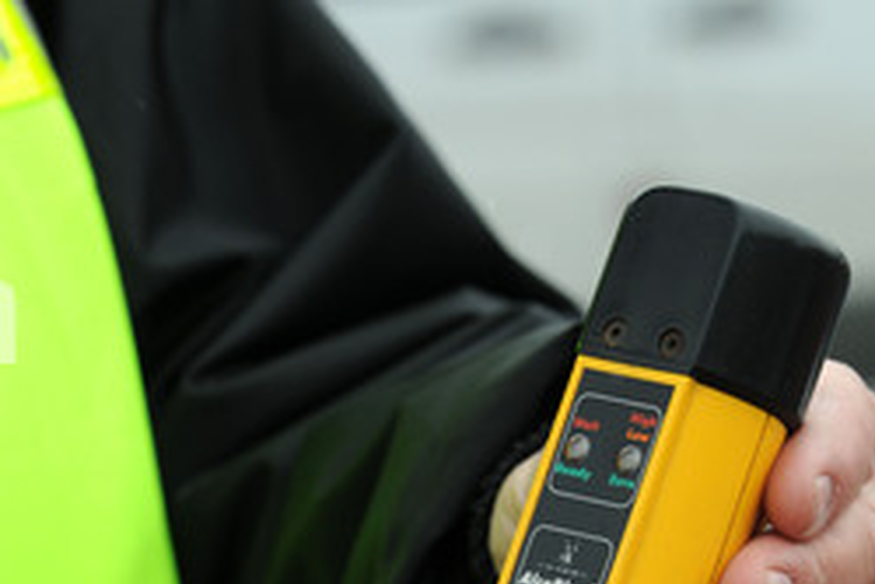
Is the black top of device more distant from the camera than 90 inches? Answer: No
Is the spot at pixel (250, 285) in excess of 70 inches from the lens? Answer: No
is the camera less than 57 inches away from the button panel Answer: Yes
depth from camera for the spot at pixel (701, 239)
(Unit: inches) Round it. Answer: 38
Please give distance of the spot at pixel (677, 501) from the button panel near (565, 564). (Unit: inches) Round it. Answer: 1
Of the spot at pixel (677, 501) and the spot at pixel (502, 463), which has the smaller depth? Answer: spot at pixel (677, 501)
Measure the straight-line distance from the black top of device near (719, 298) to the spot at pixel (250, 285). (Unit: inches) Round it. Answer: 10
